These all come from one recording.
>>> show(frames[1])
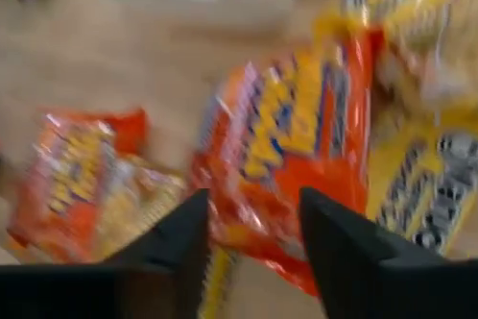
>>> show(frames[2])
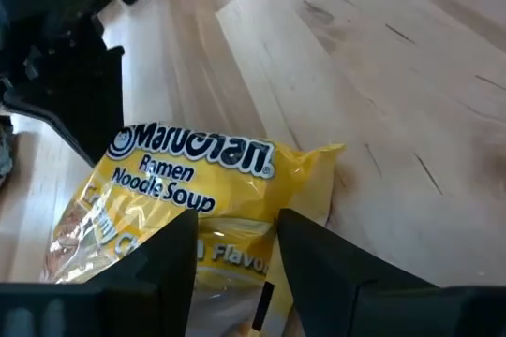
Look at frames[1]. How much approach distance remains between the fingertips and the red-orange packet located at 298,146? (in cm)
about 4.8 cm
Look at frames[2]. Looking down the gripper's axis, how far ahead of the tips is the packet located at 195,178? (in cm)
about 1.4 cm
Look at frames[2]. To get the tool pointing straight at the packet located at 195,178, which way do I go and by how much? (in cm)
left: 1.8 cm; up: 1.2 cm
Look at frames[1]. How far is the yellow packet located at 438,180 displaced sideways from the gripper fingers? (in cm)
right: 11.7 cm
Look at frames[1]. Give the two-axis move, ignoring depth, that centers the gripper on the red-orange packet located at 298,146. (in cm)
right: 2.4 cm; up: 0.2 cm
